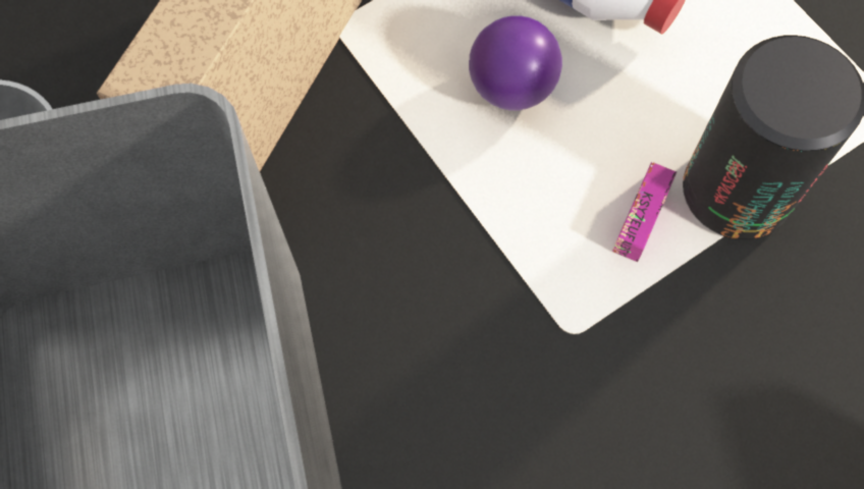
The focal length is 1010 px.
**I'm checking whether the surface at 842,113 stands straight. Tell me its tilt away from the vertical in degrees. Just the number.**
90

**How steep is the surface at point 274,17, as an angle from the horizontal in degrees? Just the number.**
90

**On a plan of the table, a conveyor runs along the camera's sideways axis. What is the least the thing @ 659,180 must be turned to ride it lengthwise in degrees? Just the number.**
65

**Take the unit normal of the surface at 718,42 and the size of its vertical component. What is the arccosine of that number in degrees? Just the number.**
0

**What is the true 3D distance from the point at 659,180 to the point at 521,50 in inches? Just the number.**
4.4

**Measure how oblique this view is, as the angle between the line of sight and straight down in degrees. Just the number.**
22

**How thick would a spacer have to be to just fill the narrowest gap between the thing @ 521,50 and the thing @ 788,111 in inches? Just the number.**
3.6

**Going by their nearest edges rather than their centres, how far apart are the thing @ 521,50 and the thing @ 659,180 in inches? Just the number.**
2.9

